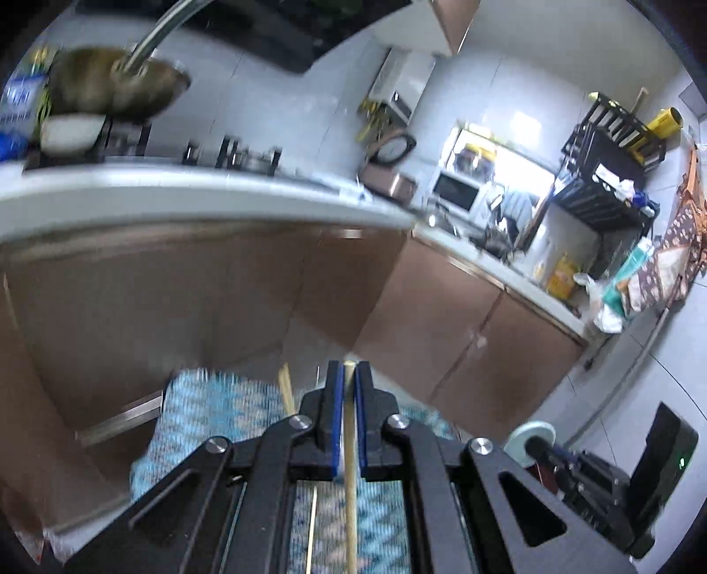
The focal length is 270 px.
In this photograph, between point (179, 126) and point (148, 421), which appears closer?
point (148, 421)

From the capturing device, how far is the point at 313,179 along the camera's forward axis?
78.7 cm

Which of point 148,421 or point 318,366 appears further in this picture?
point 318,366

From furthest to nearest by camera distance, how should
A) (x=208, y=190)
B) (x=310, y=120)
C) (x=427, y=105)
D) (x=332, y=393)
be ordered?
1. (x=427, y=105)
2. (x=310, y=120)
3. (x=208, y=190)
4. (x=332, y=393)

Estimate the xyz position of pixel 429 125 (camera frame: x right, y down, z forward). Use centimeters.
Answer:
(49.7, -107.0, 139.1)

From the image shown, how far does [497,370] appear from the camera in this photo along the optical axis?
0.983 m

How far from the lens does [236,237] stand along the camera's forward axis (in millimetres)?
383

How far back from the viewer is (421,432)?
0.073m

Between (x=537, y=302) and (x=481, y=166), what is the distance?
0.902m

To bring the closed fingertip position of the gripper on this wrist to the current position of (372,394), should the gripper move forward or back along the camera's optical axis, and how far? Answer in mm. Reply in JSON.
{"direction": "back", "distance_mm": 36}

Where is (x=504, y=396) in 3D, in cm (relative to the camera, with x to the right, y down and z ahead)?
(67.0, 43.1, 98.2)

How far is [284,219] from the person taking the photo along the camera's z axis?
44.7 centimetres

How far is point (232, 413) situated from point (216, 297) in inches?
7.82

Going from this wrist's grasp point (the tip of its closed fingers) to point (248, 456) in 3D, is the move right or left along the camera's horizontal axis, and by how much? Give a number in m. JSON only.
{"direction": "left", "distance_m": 0.029}

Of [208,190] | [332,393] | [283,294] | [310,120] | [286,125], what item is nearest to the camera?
[332,393]

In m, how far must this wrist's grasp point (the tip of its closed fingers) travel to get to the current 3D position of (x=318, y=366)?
0.958

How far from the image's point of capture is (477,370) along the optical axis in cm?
102.8

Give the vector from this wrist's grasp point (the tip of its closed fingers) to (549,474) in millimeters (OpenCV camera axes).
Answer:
(159, 107, 6)

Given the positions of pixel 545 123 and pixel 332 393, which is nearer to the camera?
pixel 332 393

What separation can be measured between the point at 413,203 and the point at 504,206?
58.6 centimetres

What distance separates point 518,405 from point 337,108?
5.222 ft

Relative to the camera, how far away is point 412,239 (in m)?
1.069

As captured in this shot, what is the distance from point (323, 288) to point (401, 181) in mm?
908

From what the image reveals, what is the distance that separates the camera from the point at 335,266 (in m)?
0.708

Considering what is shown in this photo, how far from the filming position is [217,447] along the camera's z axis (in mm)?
61

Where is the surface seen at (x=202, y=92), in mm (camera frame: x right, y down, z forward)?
(-458, -636, 568)

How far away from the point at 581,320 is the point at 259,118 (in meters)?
1.455
